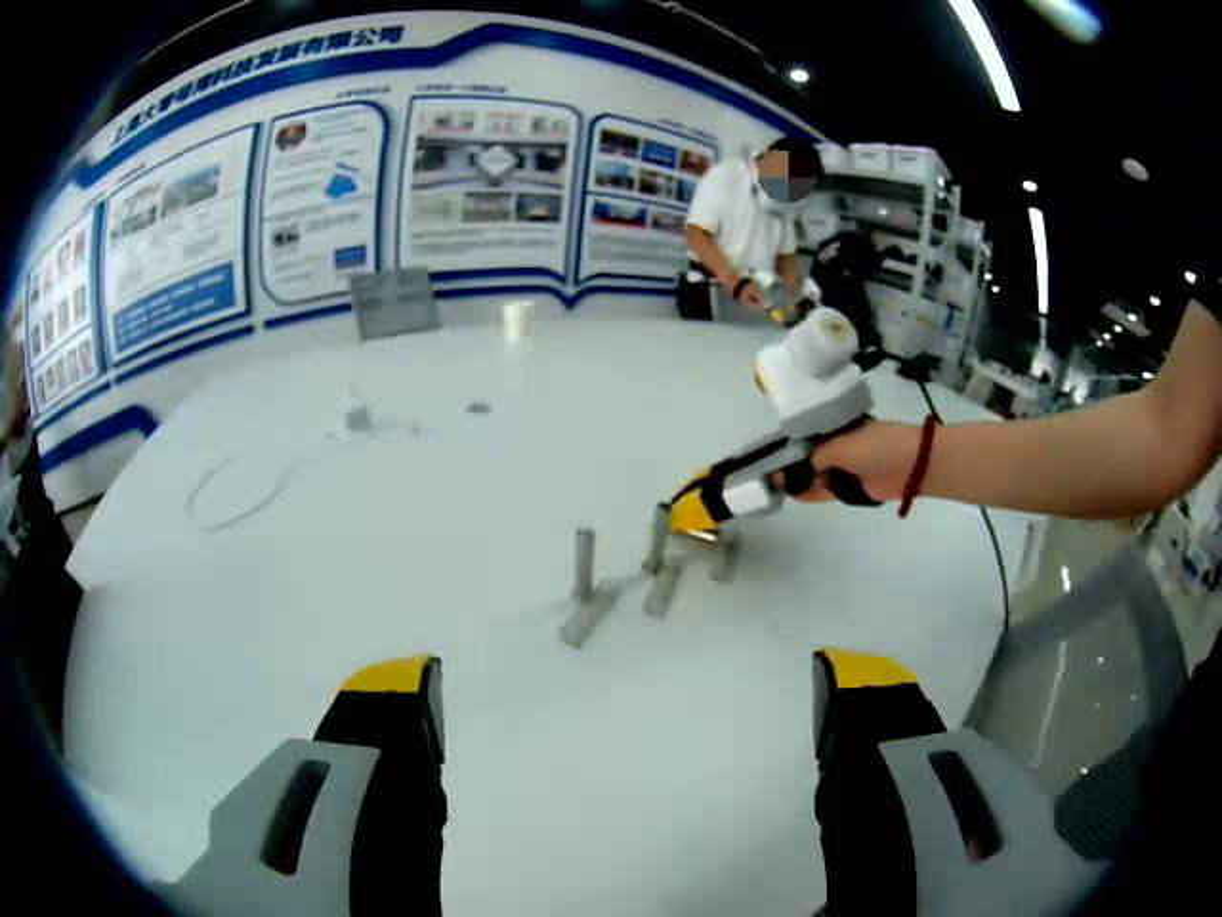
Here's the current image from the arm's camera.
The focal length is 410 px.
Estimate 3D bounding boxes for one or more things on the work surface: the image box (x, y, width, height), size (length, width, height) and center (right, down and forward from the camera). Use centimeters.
- gray metal cylinder: [573, 527, 21, 77]; [1.1, 0.7, 5.7]; [-1.8, 7.2, 25.0] cm

